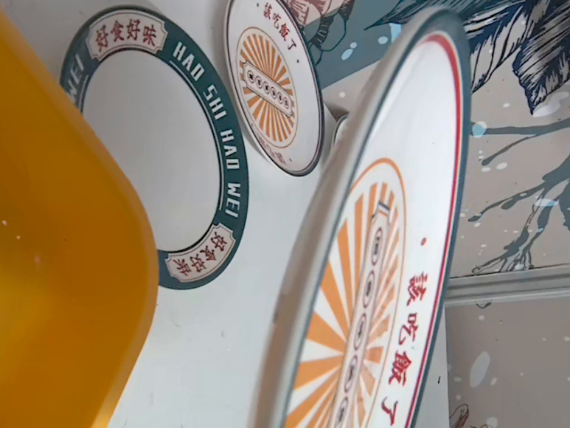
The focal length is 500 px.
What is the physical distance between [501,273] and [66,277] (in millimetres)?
912

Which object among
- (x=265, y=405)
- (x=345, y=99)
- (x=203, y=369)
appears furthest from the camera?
(x=345, y=99)

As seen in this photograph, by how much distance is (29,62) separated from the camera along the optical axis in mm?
187

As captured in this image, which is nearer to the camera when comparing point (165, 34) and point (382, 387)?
point (382, 387)

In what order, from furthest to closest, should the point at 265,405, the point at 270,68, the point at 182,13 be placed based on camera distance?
the point at 270,68 > the point at 182,13 > the point at 265,405

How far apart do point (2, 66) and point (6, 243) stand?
3.29 inches

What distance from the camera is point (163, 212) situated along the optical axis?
337 mm

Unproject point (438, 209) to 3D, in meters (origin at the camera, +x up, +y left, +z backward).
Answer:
(0.002, -0.059, -0.203)

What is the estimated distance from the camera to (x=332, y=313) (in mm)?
138

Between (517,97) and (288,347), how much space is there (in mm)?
645

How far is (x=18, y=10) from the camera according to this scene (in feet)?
0.88

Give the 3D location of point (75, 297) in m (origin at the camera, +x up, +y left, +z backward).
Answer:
(-0.038, 0.101, -0.229)

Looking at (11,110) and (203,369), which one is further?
(203,369)

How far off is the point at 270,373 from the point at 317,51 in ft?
1.80

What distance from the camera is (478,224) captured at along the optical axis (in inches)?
34.14

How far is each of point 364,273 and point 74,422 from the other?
126 millimetres

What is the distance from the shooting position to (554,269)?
0.95 metres

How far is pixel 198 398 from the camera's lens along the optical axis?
0.34 meters

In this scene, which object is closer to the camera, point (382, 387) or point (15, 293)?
point (382, 387)

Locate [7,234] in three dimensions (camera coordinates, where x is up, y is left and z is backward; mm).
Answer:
(-9, 136, -229)

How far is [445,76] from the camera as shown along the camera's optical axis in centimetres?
15.2

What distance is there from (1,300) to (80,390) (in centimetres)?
6.5

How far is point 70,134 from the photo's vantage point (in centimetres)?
20.1
